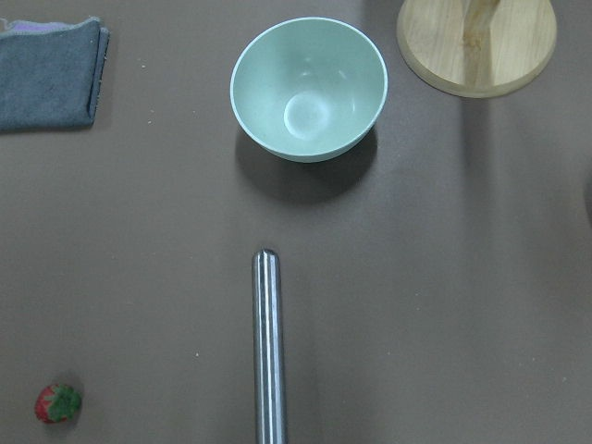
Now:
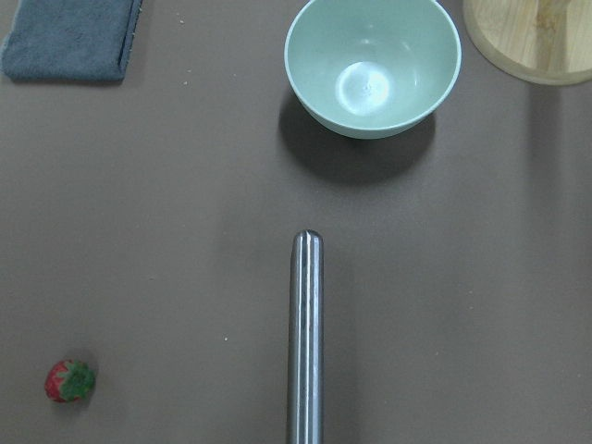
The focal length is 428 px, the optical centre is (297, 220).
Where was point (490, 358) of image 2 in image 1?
[437, 354]
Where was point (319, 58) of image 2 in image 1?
[266, 92]
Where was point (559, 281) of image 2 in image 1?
[496, 278]
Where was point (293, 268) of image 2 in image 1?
[253, 285]
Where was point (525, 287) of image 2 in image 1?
[466, 286]
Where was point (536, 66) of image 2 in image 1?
[464, 82]
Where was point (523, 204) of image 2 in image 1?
[460, 210]
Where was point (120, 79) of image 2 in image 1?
[90, 123]
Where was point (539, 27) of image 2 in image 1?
[466, 46]
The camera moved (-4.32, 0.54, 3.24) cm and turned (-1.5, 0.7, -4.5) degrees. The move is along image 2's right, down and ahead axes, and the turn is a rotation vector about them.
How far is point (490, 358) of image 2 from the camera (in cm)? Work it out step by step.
Match in image 1: (437, 354)
Lens distortion: small
Without the rotation = (437, 354) rotated by (1.5, -0.7, 4.5) degrees = (420, 352)
Disparity in x = 420 − 490 = -70 px
Pixels from centre = 420 − 297 = 123 px
Depth = (focal length × move right − pixels from centre × move ahead) ÷ disparity = (428 × (-4.32) − 123 × 3.24) ÷ (-70) = (-1848.96 − 398.52) ÷ (-70) = -2247.48 ÷ (-70) = 32.1 cm
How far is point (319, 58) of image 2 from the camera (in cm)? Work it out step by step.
Match in image 1: (266, 92)
Lens distortion: small
Without the rotation = (266, 92) rotated by (1.5, -0.7, 4.5) degrees = (271, 77)
Disparity in x = 271 − 319 = -48 px
Pixels from centre = 271 − 297 = -26 px
Depth = (focal length × move right − pixels from centre × move ahead) ÷ disparity = (428 × (-4.32) − (-26) × 3.24) ÷ (-48) = (-1848.96 − (-84.24)) ÷ (-48) = -1764.72 ÷ (-48) = 36.8 cm
